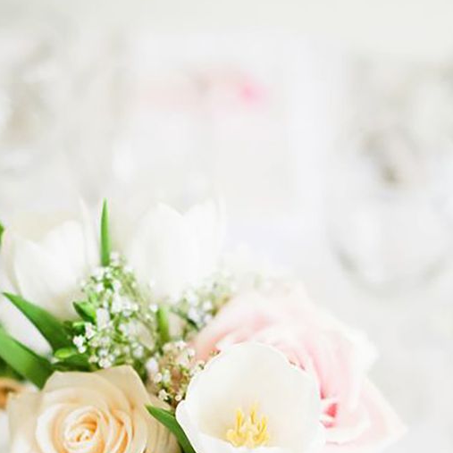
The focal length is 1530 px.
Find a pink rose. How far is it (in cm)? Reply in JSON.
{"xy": [322, 357], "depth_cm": 63.4}
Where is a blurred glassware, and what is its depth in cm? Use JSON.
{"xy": [395, 205], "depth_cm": 100.7}
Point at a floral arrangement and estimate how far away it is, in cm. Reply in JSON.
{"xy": [165, 397], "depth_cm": 62.0}
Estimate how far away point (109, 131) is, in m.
1.061
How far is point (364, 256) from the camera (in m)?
0.965
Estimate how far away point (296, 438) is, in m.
0.597
